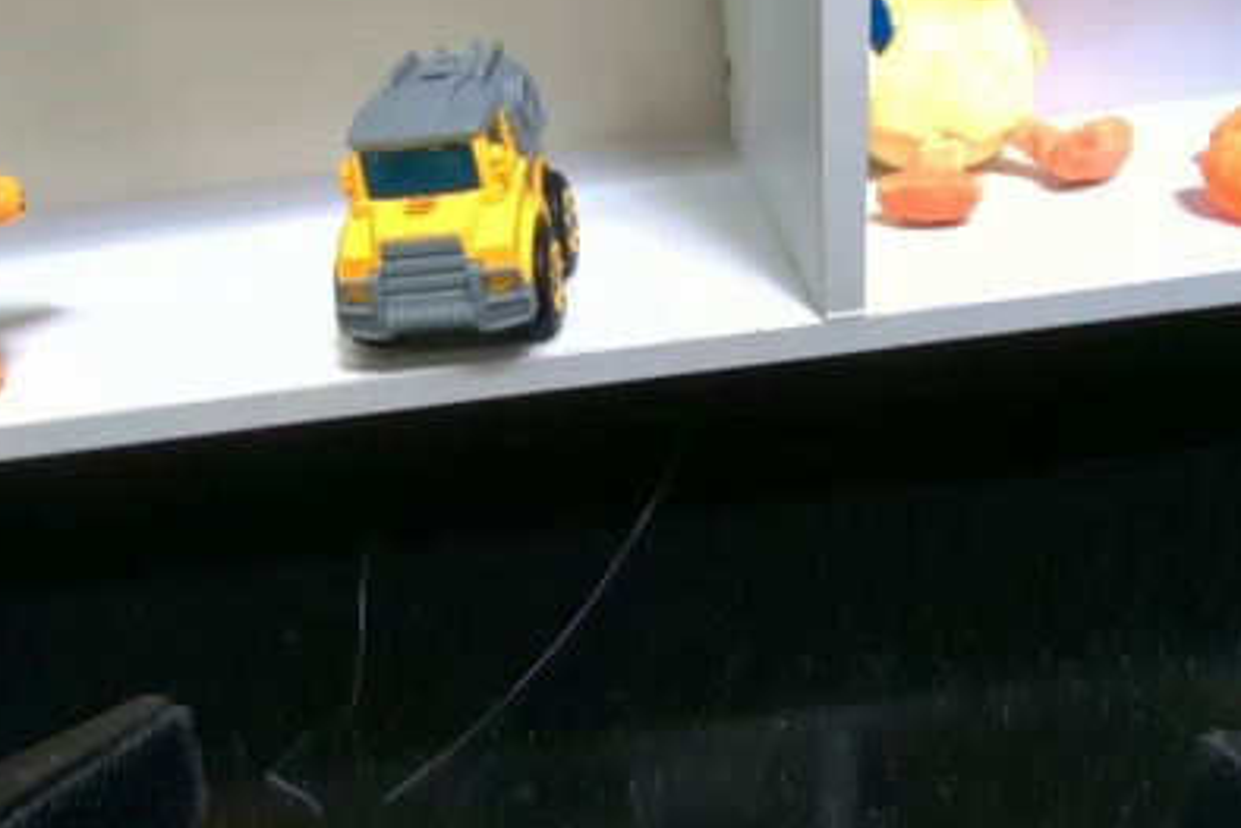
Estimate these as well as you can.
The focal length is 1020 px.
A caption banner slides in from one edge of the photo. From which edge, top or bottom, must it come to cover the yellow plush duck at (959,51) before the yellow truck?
top
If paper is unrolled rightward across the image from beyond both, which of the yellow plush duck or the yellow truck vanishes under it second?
the yellow plush duck
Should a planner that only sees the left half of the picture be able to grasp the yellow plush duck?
no
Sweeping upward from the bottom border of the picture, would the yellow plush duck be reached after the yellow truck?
yes
